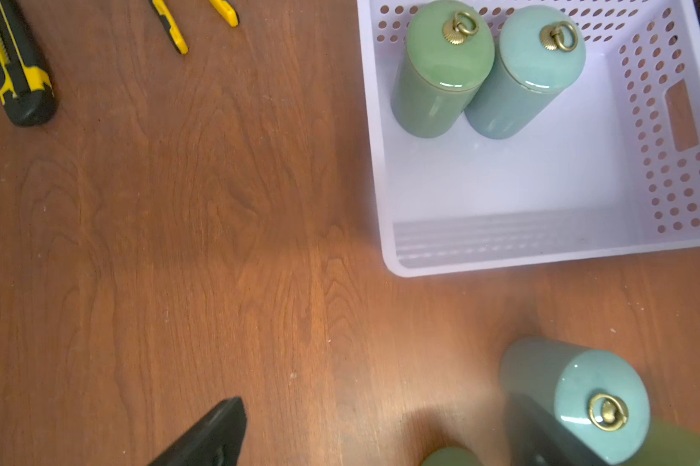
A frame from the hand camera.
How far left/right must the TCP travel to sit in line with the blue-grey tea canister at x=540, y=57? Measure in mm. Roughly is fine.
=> Right: 141 millimeters
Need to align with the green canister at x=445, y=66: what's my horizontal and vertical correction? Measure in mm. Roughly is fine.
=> Right: 57 millimeters, up: 107 millimeters
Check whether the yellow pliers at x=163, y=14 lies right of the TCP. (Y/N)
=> N
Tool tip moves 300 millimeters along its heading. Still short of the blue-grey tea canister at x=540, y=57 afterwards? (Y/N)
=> N
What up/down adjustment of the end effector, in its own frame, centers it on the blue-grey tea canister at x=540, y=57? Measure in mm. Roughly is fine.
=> Up: 114 millimeters
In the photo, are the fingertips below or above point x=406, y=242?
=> Below
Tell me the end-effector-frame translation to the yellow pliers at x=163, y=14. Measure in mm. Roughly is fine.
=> Left: 221 millimeters, up: 157 millimeters, forward: 299 millimeters
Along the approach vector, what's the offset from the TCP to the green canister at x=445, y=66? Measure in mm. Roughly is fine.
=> 211 millimeters
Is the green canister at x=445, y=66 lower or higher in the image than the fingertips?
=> Higher
